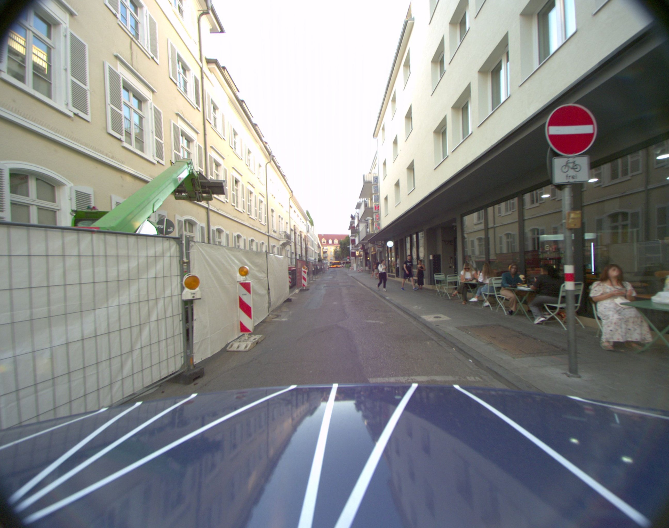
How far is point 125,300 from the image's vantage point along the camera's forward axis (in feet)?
8.54

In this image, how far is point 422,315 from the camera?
22.7 feet

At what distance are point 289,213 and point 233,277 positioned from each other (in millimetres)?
32482

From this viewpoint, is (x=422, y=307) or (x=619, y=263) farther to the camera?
(x=619, y=263)

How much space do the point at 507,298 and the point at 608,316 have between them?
2067mm

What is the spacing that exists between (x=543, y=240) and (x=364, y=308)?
6.97 meters

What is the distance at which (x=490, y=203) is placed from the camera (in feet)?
23.3

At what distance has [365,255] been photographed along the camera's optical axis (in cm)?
4087

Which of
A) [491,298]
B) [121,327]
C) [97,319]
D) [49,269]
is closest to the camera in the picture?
[49,269]

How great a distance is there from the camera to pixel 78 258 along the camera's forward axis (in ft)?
7.25

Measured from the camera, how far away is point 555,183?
104 inches

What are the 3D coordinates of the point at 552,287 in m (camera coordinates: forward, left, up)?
(4.53, -4.19, -0.40)

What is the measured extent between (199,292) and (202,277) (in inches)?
9.6

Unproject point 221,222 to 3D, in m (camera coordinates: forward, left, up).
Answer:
(14.34, 6.96, 2.70)

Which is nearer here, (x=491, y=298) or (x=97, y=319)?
(x=97, y=319)

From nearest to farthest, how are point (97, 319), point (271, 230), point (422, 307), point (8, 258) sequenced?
point (8, 258) → point (97, 319) → point (422, 307) → point (271, 230)

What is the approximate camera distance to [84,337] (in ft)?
7.43

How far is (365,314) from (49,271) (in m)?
6.73

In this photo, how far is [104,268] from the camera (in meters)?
2.41

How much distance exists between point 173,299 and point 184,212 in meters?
9.48

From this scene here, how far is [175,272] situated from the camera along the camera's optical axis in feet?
10.3

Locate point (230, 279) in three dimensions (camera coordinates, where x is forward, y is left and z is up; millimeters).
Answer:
(4490, 2008, -237)

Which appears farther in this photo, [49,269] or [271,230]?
[271,230]
